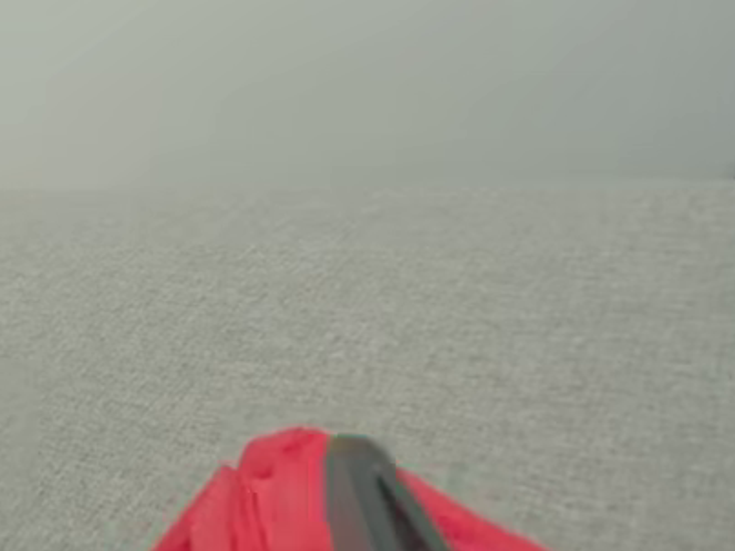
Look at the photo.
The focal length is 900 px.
Which is at a greater distance from the camera, the surface at x=387, y=508 or the surface at x=517, y=387?
The surface at x=517, y=387.
Relative to the camera, is the surface at x=10, y=376 farther off than the surface at x=48, y=482?
Yep.
The surface at x=135, y=334 farther than the surface at x=318, y=387 by? Give it in millimetres.
48 mm.
Is distance camera to the surface at x=55, y=411 smaller than 100 mm?
Nope.
In three-dimensional space, how far apart are the surface at x=387, y=508 and the surface at x=135, y=334? Give it in millimetres.
229 mm.
The surface at x=10, y=376 from the surface at x=318, y=387, distance? Give it in millimetres.
114 mm.
